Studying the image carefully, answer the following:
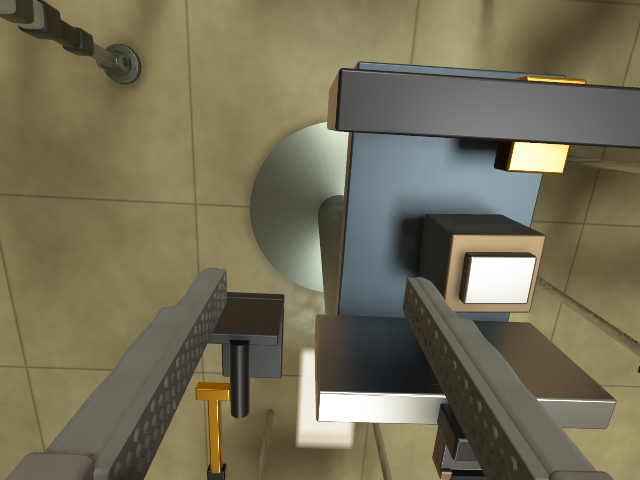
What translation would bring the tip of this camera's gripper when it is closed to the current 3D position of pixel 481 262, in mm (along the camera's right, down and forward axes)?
(109, -8, 75)

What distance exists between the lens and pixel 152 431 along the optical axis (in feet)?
0.286

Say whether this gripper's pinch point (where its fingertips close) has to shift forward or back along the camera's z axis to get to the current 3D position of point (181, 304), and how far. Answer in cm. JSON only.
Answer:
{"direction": "back", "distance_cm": 4.0}

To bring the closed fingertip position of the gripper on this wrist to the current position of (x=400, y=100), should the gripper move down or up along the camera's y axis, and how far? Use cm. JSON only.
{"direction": "up", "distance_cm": 9.2}

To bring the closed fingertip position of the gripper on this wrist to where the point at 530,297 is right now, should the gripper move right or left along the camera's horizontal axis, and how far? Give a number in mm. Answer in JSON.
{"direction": "right", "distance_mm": 153}

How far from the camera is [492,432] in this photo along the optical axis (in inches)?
3.39

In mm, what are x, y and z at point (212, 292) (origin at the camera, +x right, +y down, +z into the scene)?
(-41, 20, 139)

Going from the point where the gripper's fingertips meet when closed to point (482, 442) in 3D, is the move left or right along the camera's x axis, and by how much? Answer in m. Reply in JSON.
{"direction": "right", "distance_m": 0.042}

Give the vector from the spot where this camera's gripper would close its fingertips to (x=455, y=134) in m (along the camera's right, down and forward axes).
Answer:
(0.071, -0.077, 0.021)

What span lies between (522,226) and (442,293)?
78mm

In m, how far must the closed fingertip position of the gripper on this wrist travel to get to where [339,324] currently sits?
0.157

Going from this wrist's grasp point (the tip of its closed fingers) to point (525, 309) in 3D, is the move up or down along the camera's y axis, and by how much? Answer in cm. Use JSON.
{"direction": "down", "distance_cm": 2.8}

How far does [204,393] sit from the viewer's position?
0.372 meters

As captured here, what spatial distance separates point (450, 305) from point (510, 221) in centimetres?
8.4

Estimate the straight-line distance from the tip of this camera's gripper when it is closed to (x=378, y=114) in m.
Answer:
0.093

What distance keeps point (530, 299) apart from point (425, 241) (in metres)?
0.086

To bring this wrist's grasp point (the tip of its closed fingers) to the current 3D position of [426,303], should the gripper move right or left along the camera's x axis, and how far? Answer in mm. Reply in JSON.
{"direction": "right", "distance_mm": 43}

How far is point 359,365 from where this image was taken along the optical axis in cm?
26.1

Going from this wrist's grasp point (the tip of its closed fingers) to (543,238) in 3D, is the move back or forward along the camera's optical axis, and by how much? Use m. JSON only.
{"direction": "forward", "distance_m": 0.082}

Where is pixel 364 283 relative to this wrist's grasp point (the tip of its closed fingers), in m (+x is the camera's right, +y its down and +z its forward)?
(0.041, 0.016, 0.156)
